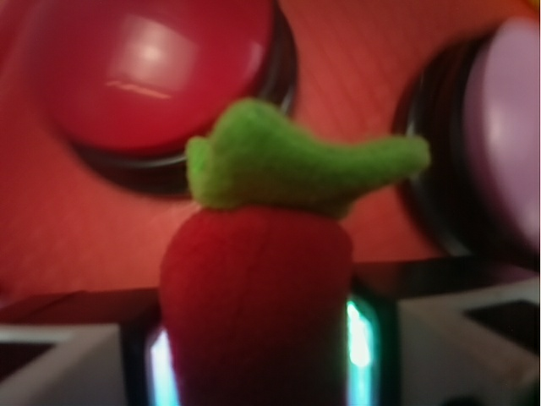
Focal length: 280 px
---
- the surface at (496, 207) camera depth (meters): 0.069
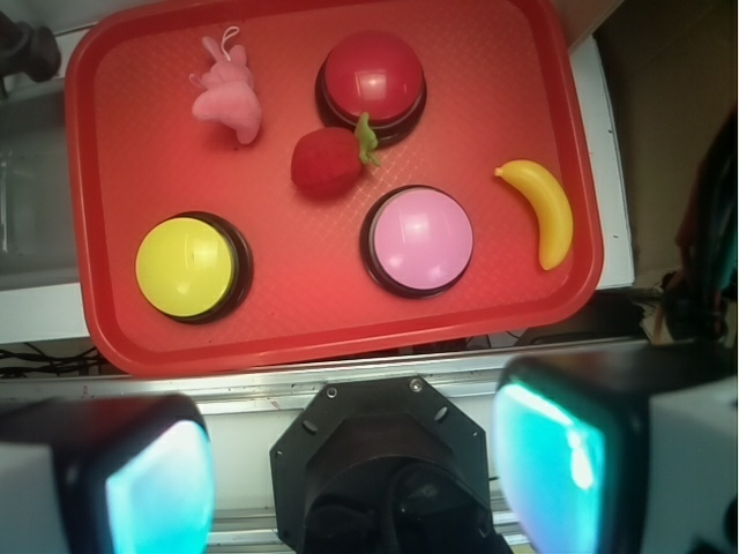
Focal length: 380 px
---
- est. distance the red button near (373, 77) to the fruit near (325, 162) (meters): 0.071
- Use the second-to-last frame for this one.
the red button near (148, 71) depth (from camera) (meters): 0.068
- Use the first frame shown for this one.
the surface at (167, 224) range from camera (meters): 0.106
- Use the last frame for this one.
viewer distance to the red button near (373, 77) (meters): 0.269
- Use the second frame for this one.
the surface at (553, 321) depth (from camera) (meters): 0.288
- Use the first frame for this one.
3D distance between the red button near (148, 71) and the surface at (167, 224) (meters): 0.056
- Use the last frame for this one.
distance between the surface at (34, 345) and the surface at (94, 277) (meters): 0.086
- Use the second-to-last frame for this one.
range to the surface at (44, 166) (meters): 0.110
